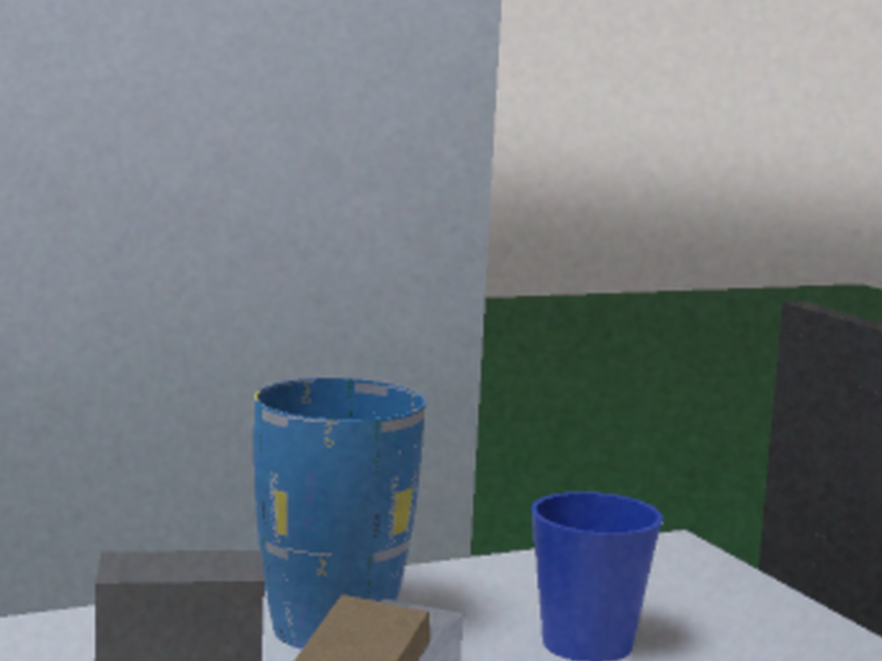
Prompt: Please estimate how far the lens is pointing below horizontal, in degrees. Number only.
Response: 11

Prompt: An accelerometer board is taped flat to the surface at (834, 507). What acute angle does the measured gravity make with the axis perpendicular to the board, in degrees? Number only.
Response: 90

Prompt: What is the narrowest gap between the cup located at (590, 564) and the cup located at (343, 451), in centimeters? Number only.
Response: 6.8

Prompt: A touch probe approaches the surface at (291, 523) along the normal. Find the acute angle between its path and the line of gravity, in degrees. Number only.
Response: 85

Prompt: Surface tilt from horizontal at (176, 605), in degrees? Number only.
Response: 90

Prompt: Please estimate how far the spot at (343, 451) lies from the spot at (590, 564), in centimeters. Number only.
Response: 15.5

